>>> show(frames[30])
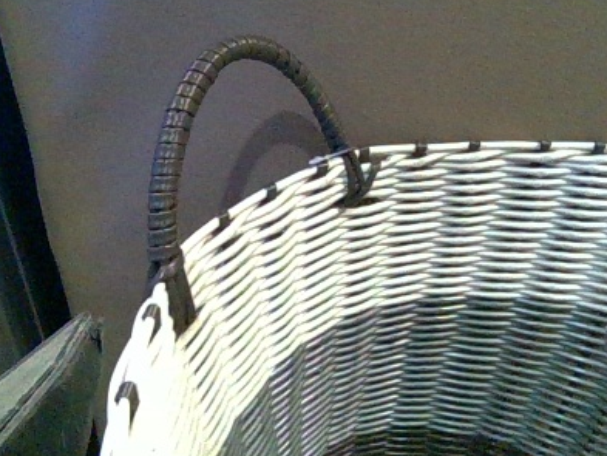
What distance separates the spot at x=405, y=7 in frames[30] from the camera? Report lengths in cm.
It's about 33.1 cm away.
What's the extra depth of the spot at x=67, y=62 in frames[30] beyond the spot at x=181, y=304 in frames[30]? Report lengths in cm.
The spot at x=67, y=62 in frames[30] sits 9.0 cm further back.
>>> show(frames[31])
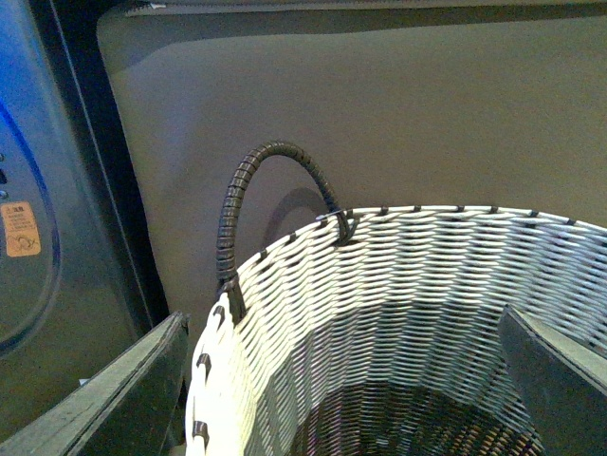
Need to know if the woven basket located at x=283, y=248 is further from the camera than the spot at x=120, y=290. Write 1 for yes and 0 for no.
0
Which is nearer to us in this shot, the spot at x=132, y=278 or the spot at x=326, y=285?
The spot at x=326, y=285.
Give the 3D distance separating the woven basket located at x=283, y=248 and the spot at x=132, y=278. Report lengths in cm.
Around 21.8 cm, point to point.
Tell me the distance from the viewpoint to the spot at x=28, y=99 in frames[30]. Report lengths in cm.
It's roughly 36.5 cm from the lens.
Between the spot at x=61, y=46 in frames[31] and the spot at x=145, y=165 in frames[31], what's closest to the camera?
The spot at x=61, y=46 in frames[31] is in front.
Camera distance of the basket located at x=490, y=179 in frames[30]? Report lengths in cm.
Around 37.5 cm.
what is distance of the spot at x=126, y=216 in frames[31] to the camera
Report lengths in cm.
About 39.8 cm.
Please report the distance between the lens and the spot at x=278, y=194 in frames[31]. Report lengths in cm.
I'd estimate 37.2 cm.
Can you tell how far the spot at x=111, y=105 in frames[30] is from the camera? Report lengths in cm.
36.2 cm or so.
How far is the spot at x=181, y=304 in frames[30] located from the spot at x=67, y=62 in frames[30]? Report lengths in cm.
Roughly 17.9 cm.
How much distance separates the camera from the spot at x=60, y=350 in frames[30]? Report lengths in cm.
I'd estimate 8.5 cm.
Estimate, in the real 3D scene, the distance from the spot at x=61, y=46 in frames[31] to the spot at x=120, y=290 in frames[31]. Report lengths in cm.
Somewhere around 24.4 cm.
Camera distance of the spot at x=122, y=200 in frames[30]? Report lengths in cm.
Estimated at 40.2 cm.
